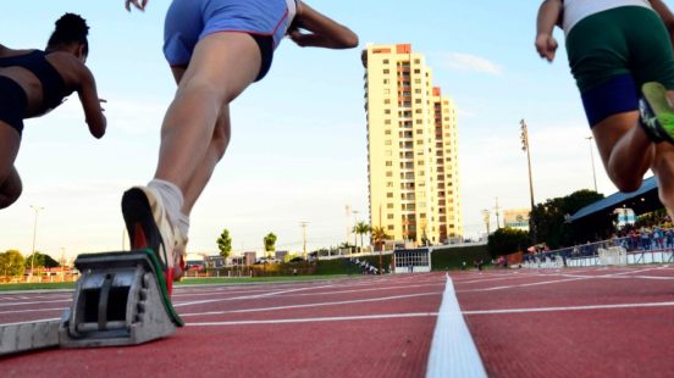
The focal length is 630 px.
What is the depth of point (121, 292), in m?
1.883
